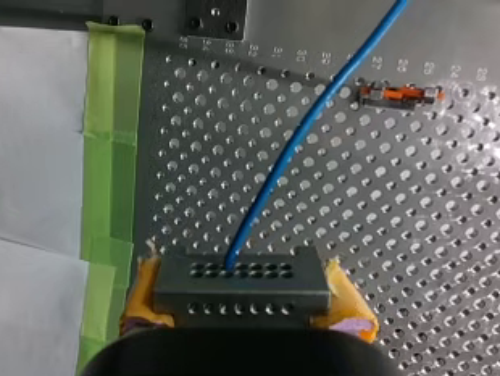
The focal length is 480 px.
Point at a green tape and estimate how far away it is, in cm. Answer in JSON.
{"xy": [116, 42], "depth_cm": 41.9}
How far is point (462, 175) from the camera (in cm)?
39.7
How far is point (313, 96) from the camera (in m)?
0.402
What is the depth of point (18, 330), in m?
0.508
